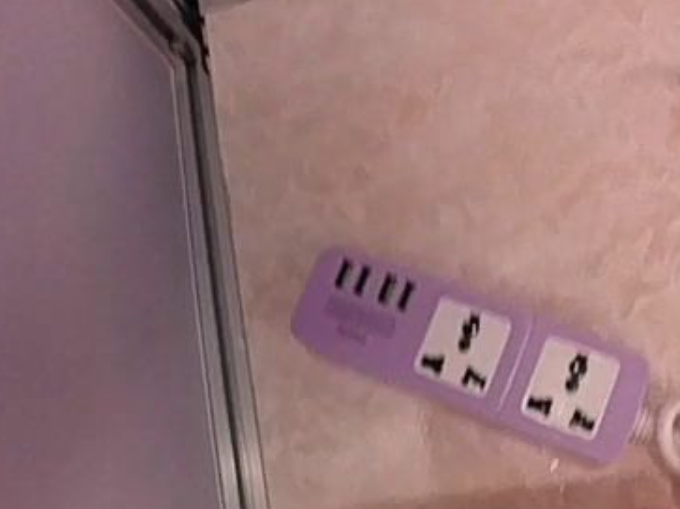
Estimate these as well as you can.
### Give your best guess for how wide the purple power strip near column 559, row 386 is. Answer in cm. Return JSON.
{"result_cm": 4.6}

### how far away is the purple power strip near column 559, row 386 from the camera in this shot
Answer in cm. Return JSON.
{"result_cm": 24.7}

